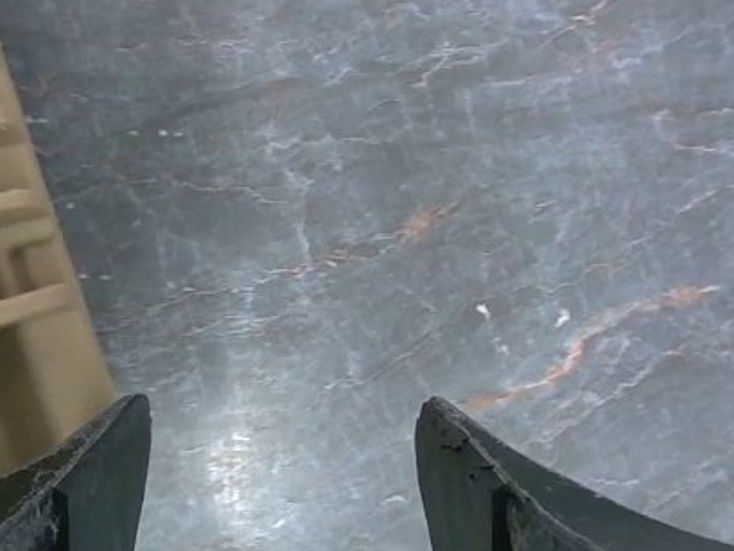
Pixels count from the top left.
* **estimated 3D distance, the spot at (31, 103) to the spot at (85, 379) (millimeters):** 229
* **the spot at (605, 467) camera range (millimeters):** 399
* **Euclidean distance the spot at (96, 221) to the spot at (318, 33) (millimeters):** 145
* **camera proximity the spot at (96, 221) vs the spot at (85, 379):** spot at (85, 379)
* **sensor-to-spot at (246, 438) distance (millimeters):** 337
